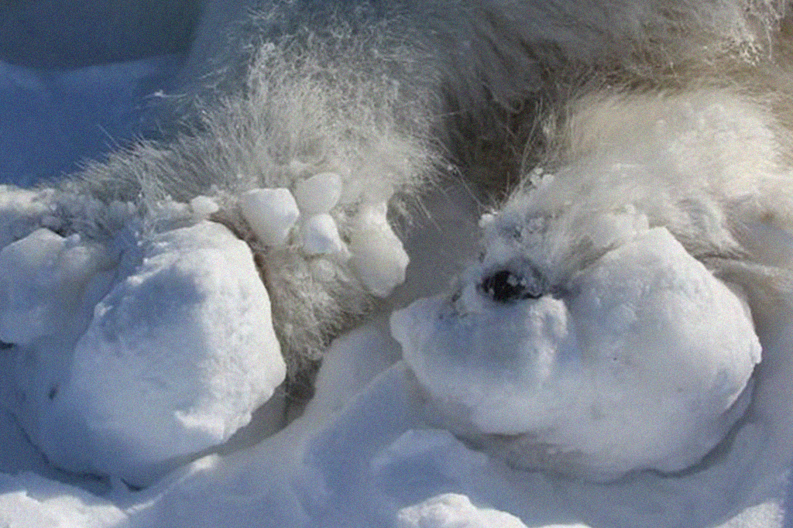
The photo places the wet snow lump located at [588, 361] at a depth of 18.0 inches.
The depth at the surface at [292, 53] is 20.5 inches.
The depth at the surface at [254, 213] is 19.0 inches.
